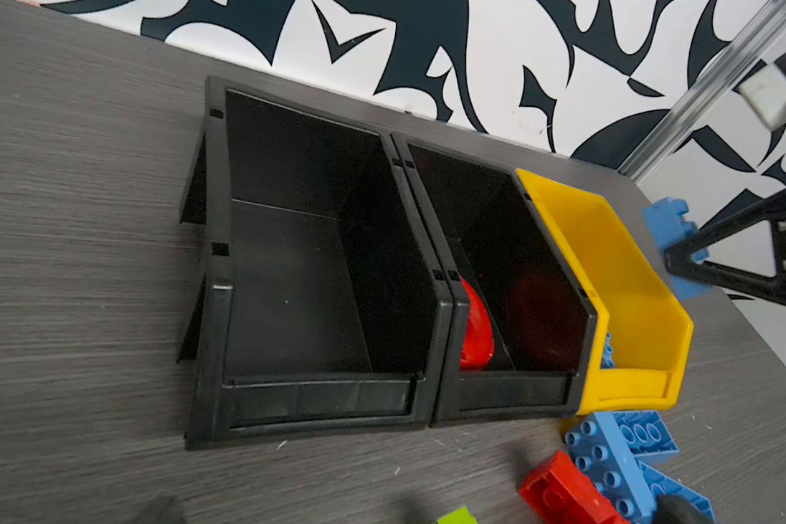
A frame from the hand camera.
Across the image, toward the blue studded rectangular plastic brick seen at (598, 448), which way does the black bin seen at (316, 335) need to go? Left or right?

Right.

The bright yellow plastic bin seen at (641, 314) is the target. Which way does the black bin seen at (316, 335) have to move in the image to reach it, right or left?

Right.

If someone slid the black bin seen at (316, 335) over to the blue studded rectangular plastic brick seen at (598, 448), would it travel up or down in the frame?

Down.

